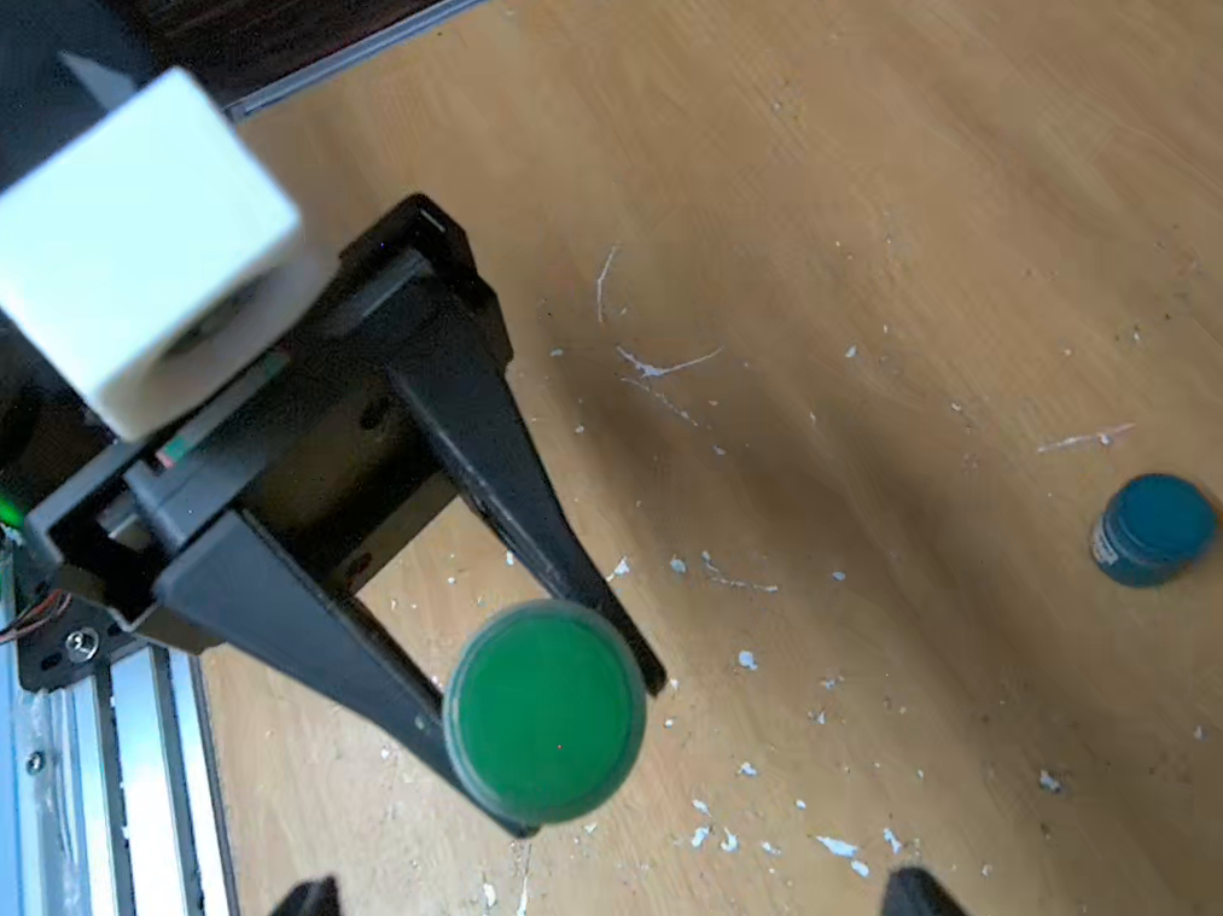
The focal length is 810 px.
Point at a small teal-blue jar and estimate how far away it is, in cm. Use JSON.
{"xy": [1158, 526], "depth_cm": 30.2}
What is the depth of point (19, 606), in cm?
40.8
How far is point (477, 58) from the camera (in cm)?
55.3
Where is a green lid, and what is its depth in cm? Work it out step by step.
Position in the image: (546, 696)
Edges: (456, 672), (636, 754)
Apparent size = √((636 − 456)² + (754 − 672)²) = 198 px
Actual size ≈ 3.1 cm
Depth = focal length × actual size ÷ apparent size = 810 × 3.1 ÷ 198 = 12.7 cm
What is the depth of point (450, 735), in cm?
13.1
